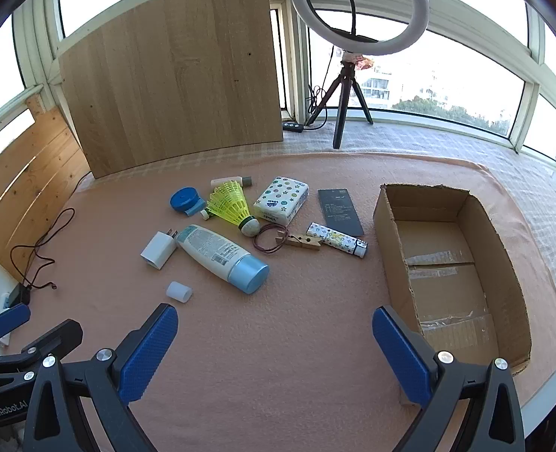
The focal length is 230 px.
the spot at (204, 77) camera distance (inches): 15.4
the spot at (111, 153) behind the spot at (105, 84) (depth) (inches): 4.7
nearer of the spot at (330, 356) and the spot at (342, 148): spot at (330, 356)
depth at the spot at (365, 406) (inches): 6.5
the spot at (250, 386) observed depth (inches): 7.5
distance the spot at (342, 148) to the spot at (330, 356) (inches): 15.7
